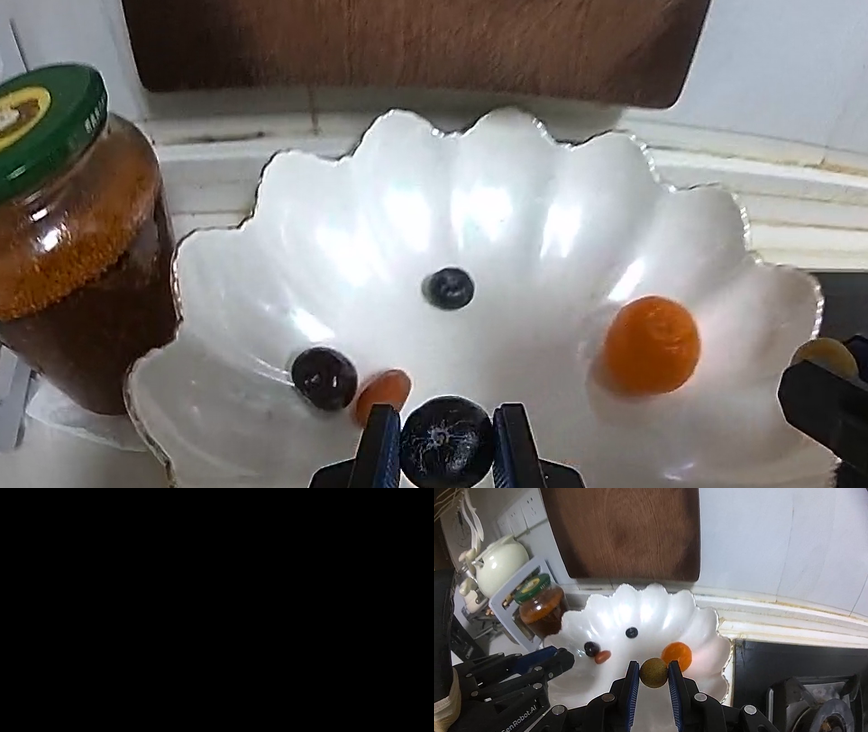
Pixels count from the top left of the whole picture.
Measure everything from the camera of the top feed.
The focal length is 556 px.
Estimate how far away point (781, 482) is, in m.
0.188
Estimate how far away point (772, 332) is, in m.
0.229
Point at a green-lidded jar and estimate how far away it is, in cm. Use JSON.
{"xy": [47, 244], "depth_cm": 15.2}
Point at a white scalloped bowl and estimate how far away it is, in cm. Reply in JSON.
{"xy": [715, 267], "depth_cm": 25.9}
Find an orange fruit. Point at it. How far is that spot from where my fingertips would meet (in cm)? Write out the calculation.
Where the fingertips would meet: pixel (444, 422), depth ≈ 13.1 cm
Orange fruit: pixel (650, 345), depth ≈ 23.1 cm
Forward = object depth − fingertip depth = 23.1 − 13.1 = 10.0 cm
Right of the fingertips ≈ 9.1 cm
Down from the fingertips ≈ -0.5 cm
Straight-line distance = √(forward² + right² + down²) = √(10.0² + 9.1² + (-0.5)²) = 13.5 cm
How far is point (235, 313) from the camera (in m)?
0.220
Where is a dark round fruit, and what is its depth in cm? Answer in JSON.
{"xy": [448, 443], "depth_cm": 11.6}
